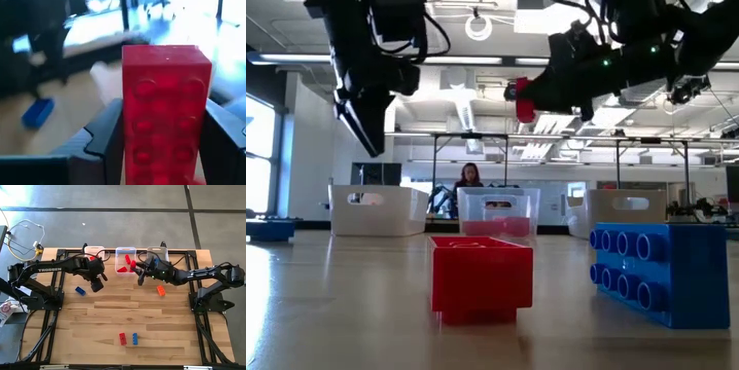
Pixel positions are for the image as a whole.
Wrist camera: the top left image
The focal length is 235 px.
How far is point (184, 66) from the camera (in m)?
0.08
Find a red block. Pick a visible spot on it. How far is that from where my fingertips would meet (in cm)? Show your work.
Where the fingertips would meet: at (158, 108), depth: about 10.9 cm
Red block: at (167, 111), depth: about 8.5 cm
Ahead = object depth - fingertip depth = 8.5 - 10.9 = -2.4 cm
Right of the fingertips: about 0.1 cm
Down from the fingertips: about -0.3 cm
Distance = sqrt(ahead^2 + right^2 + down^2) = sqrt((-2.4)^2 + 0.1^2 + (-0.3)^2) = 2.4 cm
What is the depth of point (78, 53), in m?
0.64
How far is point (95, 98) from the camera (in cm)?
48.6
